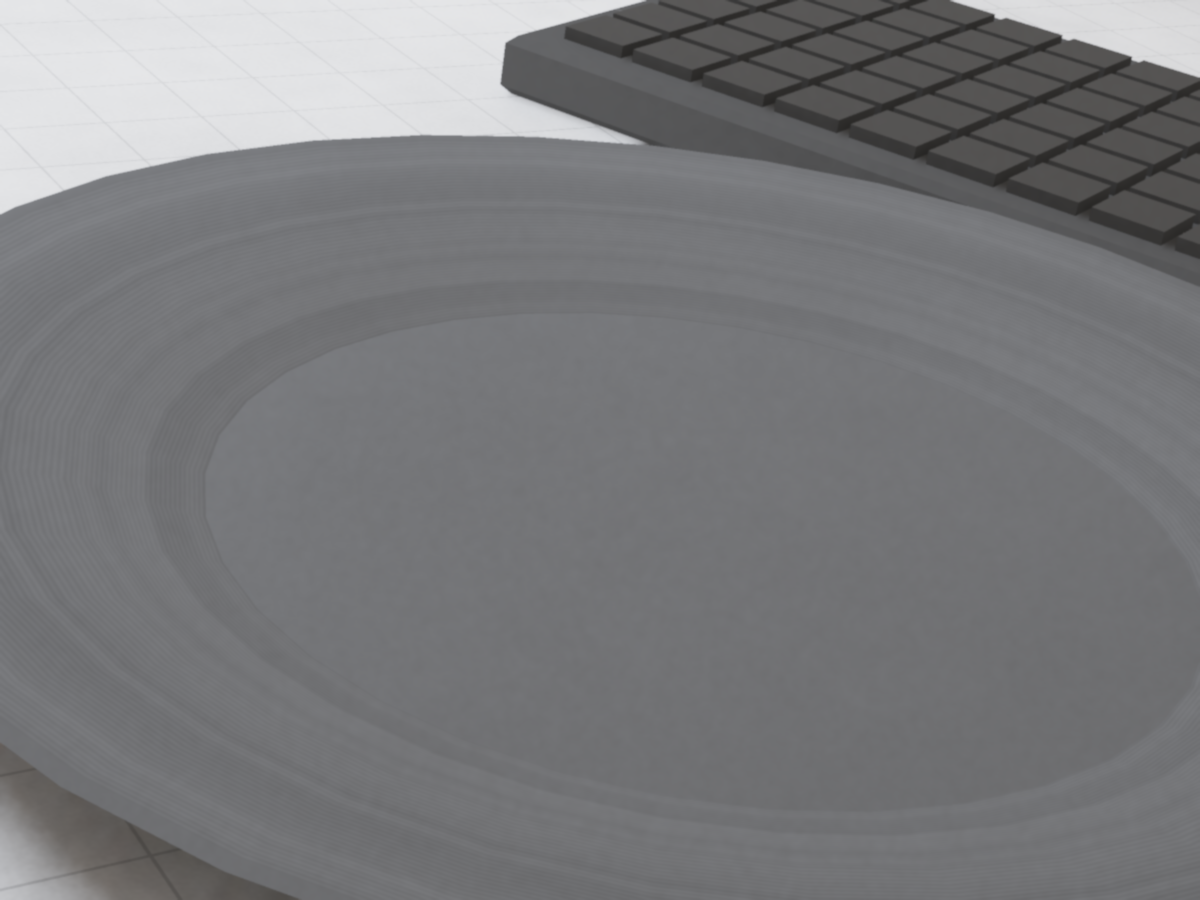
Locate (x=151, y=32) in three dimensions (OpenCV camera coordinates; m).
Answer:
(-0.104, -0.097, 0.570)

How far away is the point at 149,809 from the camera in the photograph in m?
0.27

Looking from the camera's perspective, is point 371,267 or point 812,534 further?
point 371,267

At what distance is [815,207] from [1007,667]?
6.00 inches

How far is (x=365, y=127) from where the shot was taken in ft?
1.75

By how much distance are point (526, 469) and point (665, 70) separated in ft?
0.60

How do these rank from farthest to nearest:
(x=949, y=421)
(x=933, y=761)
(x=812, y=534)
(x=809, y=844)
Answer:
(x=949, y=421)
(x=812, y=534)
(x=933, y=761)
(x=809, y=844)

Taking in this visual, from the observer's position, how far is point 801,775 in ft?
1.05

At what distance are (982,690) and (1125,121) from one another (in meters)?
0.25

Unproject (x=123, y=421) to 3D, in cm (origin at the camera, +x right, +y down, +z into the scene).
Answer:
(-7.3, -0.4, 37.5)

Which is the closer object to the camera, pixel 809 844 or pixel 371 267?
pixel 809 844

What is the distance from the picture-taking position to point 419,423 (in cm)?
39.8

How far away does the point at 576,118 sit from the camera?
1.826ft

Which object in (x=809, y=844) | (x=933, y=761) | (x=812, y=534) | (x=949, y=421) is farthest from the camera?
(x=949, y=421)

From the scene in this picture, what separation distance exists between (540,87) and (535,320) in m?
0.13

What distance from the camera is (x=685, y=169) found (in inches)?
19.23

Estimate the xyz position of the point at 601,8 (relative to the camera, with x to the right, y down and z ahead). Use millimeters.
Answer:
(0, -114, 637)

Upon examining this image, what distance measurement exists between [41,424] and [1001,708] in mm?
146

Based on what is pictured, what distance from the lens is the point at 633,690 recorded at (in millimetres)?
334

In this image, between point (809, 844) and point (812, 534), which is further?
point (812, 534)

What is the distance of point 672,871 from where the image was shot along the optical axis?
0.29 meters

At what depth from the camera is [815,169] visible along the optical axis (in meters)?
0.52

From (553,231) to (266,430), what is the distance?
0.311 ft
